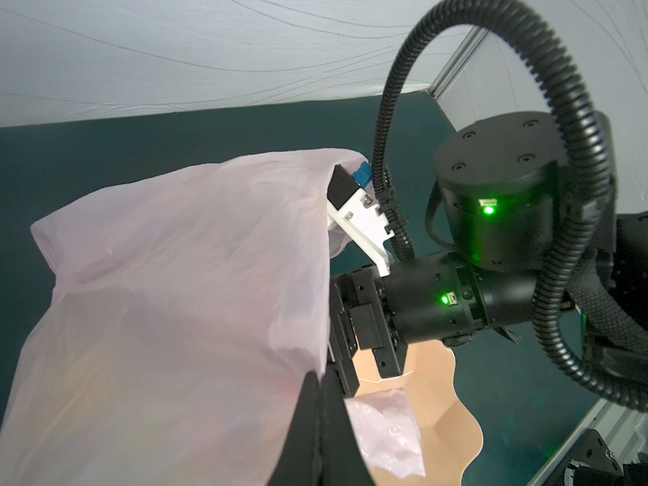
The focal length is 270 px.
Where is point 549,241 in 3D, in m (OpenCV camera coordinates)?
(0.105, -0.001, 0.129)

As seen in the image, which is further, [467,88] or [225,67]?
[467,88]

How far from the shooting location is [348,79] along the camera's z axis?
22.56 inches

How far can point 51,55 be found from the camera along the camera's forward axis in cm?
32.8

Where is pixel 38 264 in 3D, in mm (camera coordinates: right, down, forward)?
(-345, 24, 323)

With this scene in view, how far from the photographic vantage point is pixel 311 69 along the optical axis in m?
0.512

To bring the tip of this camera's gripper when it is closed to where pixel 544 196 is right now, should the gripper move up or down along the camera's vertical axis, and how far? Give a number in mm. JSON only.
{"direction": "up", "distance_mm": 68}

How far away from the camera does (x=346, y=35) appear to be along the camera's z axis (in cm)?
48.4

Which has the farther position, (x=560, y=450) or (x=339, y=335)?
(x=560, y=450)

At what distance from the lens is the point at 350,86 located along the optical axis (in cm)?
59.1

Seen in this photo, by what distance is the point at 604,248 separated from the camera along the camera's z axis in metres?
0.123

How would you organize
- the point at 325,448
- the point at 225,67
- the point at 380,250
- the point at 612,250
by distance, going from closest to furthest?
1. the point at 325,448
2. the point at 612,250
3. the point at 380,250
4. the point at 225,67

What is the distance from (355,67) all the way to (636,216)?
54.4 cm

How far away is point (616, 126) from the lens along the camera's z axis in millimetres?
484

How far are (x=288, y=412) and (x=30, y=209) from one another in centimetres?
43.5

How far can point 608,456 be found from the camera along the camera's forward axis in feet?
1.497

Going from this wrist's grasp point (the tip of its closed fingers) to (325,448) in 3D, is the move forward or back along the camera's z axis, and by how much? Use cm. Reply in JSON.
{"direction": "back", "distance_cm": 2.9}

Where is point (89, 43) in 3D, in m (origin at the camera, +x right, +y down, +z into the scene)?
(-0.300, -0.238, 0.335)

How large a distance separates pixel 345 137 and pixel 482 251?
0.461 m

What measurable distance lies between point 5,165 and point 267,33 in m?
0.403

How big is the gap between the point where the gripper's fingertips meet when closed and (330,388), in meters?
0.013

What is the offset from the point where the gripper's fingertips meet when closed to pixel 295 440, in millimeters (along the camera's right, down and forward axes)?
(-5, -3, -28)

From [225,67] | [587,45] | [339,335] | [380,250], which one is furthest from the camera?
[587,45]

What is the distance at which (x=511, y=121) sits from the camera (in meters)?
0.146

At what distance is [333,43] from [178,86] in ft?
0.909

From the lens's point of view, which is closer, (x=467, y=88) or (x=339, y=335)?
(x=339, y=335)

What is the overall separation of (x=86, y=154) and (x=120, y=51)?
14.4 centimetres
